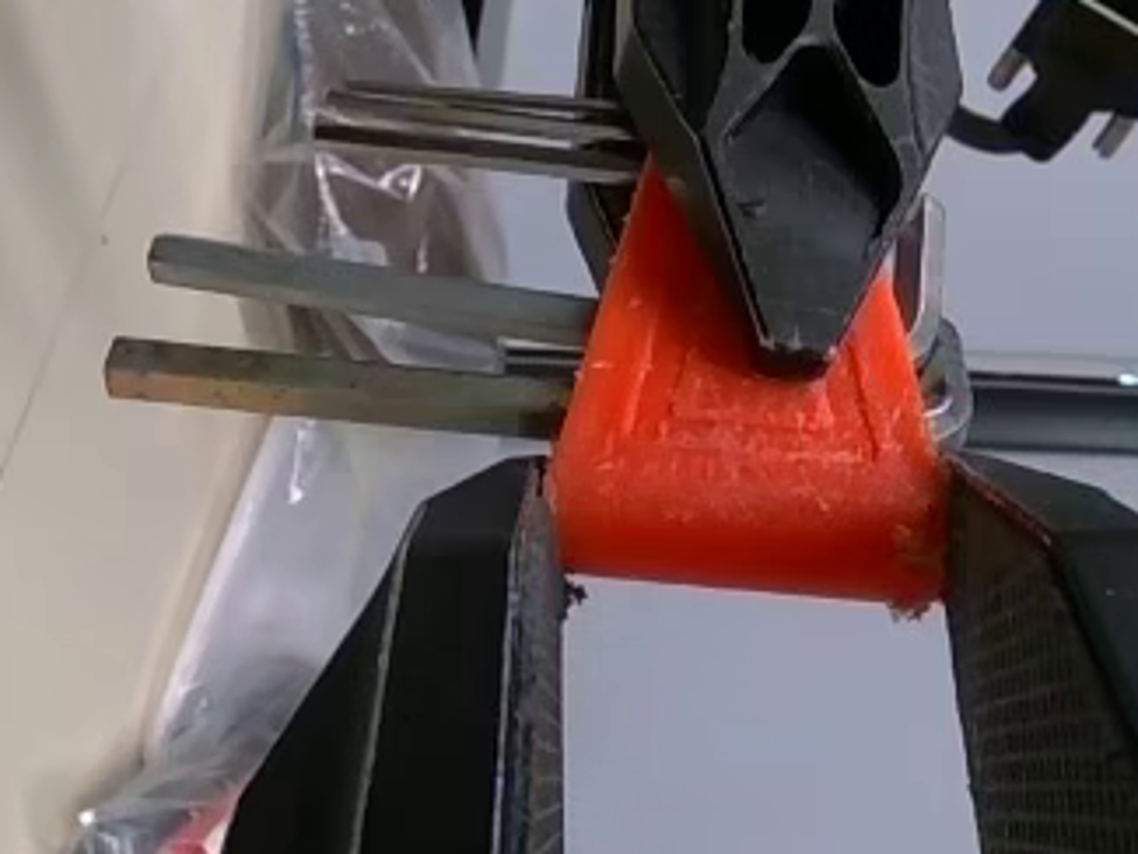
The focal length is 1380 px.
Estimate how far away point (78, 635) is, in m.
0.417
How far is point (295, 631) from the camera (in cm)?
52.6
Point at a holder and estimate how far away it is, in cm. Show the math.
Pixel: (737, 446)
Edge pixels: (584, 367), (925, 407)
Apparent size = √((925 - 584)² + (407 - 367)²) = 343 px
Physical size ≈ 2.5 cm
Depth = focal length · physical size / apparent size = 1380 · 2.5 / 343 = 10.1 cm
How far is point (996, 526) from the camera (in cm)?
8.4
